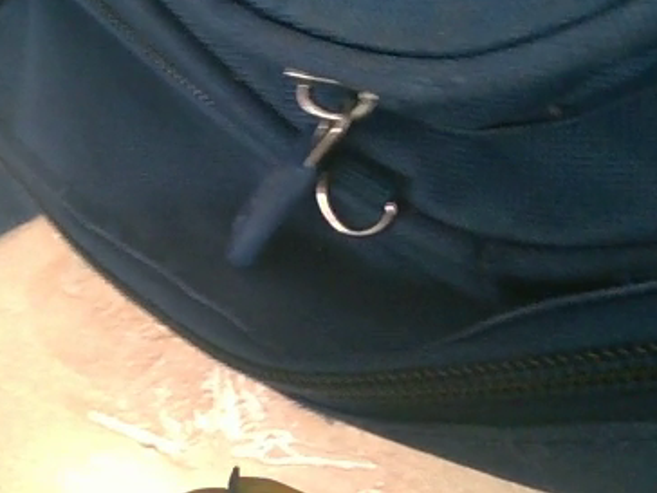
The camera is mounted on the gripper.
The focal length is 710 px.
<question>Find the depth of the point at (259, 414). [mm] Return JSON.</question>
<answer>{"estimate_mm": 161}</answer>
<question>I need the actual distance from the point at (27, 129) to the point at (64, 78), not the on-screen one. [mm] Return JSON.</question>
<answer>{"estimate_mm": 13}</answer>
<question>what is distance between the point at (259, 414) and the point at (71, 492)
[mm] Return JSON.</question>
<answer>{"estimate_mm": 57}</answer>
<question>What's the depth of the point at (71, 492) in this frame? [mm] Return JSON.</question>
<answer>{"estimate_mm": 174}</answer>
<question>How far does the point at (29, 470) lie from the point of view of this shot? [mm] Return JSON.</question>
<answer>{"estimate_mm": 179}</answer>
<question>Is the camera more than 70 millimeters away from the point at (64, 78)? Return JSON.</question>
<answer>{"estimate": true}</answer>
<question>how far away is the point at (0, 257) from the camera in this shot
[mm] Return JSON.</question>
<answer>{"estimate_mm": 186}</answer>
